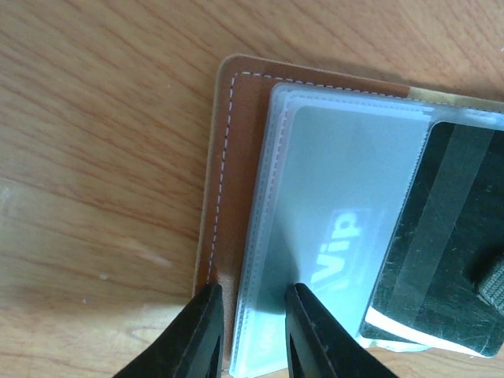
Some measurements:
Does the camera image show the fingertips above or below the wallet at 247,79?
below

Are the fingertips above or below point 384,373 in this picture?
above

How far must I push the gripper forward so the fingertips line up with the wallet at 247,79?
about 0.8 cm

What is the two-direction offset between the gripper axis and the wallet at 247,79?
0.2 cm to the left, 6.5 cm up

